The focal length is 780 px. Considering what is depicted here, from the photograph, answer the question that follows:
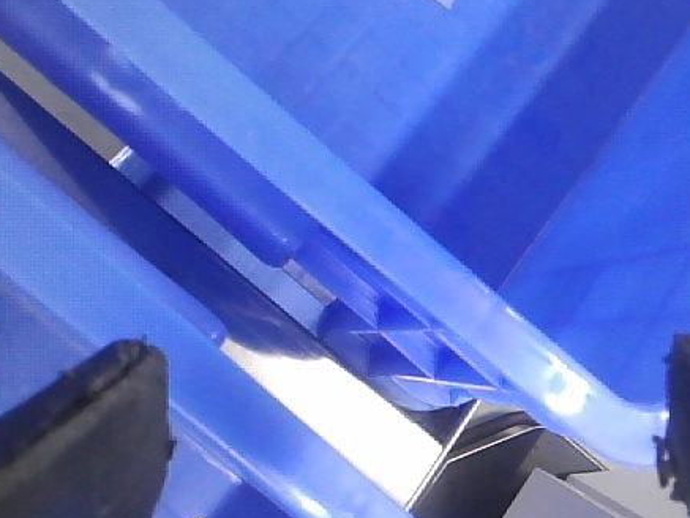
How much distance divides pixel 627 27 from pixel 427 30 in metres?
0.107

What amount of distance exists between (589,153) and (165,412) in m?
0.296

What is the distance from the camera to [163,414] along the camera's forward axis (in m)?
0.110

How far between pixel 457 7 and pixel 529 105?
2.26 inches

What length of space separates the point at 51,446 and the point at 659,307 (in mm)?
187

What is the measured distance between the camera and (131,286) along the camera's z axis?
159mm

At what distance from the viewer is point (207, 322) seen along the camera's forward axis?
166 millimetres

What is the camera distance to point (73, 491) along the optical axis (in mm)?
87

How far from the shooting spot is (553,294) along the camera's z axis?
0.292 metres

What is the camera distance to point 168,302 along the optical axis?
6.34 inches

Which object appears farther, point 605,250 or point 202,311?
point 605,250

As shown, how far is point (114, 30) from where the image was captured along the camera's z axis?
16.5 cm

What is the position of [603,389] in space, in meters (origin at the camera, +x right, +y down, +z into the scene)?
(0.062, 0.031, 0.184)

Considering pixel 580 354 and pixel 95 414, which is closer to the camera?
pixel 95 414

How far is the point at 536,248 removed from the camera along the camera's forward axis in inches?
13.49

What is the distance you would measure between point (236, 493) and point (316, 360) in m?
0.057

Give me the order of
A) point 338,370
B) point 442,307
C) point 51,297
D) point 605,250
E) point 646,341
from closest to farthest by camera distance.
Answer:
point 51,297
point 442,307
point 646,341
point 605,250
point 338,370

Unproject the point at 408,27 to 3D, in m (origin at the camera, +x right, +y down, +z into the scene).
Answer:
(0.029, -0.106, 0.351)

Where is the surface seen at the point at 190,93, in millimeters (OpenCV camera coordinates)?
(-33, -35, 167)

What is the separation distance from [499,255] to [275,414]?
20.4cm

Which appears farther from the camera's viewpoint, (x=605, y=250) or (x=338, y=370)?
(x=338, y=370)

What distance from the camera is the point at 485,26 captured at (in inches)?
14.17

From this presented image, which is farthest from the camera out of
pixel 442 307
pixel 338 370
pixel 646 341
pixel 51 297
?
pixel 338 370
